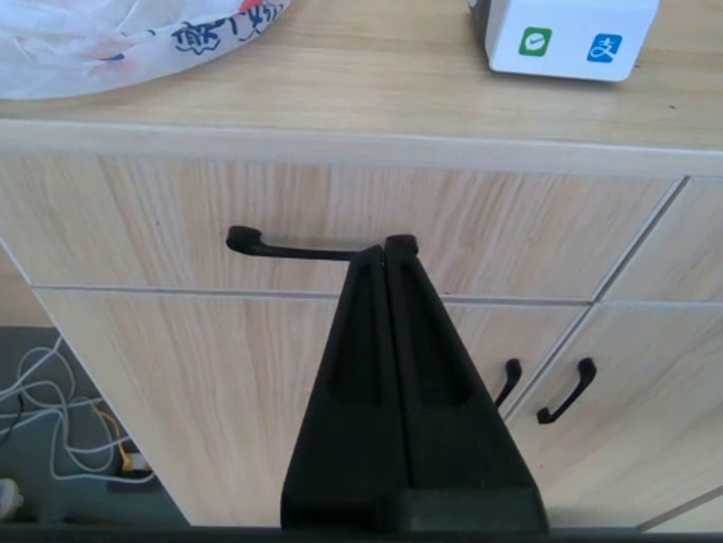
pixel (339, 112) observed depth (mm)	283
measured depth of pixel (305, 130) (mm)	272
depth order pixel (155, 110) vs pixel (672, 107) - farther	pixel (672, 107)
Euclidean distance pixel (692, 418) to pixel (672, 107) (mm)	449
measured depth of pixel (619, 300) (mm)	404
camera proximity pixel (374, 225) vs pixel (692, 418)	pixel (374, 225)
